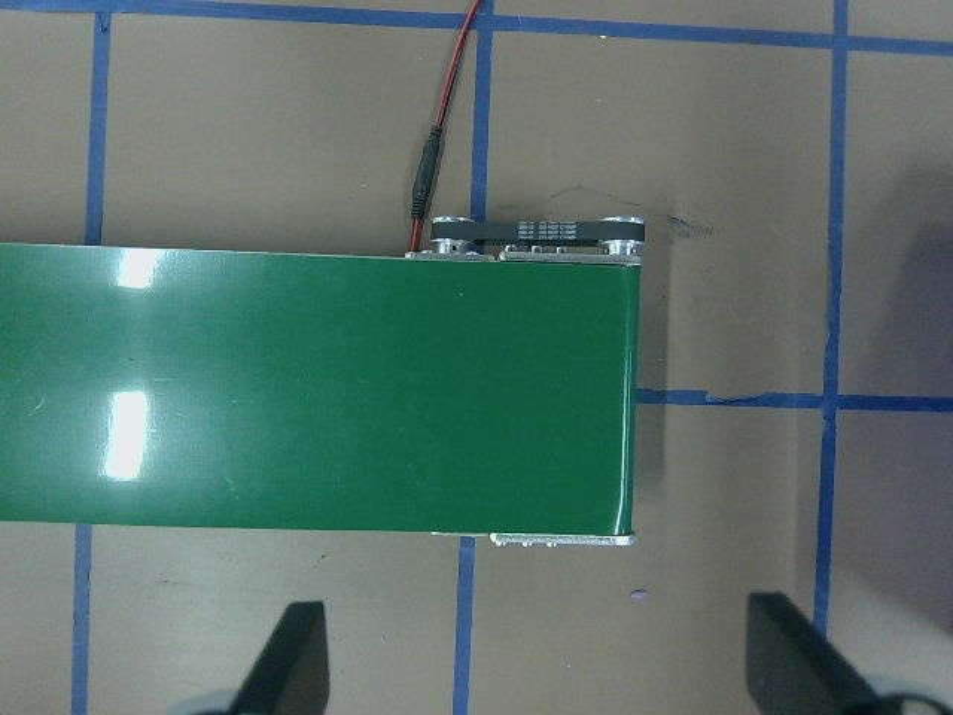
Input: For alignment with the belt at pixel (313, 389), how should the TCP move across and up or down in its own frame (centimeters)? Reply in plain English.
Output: The sideways and vertical offset from the gripper's axis to the belt at pixel (313, 389) is 10.4 cm left and 2.1 cm up.
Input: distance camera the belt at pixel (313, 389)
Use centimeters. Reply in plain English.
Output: The belt at pixel (313, 389) lies at roughly 37.6 cm from the camera.
